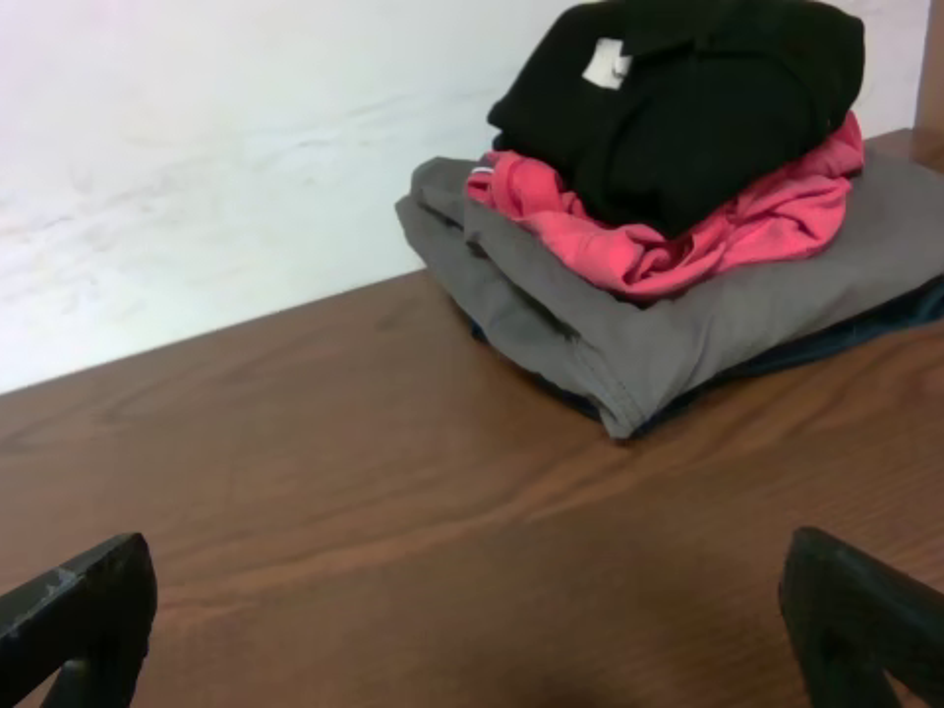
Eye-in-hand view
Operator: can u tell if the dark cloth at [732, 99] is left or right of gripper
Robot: right
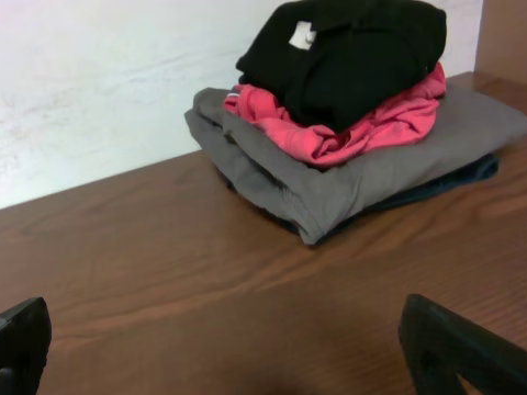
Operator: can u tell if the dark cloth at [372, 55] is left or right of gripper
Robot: right
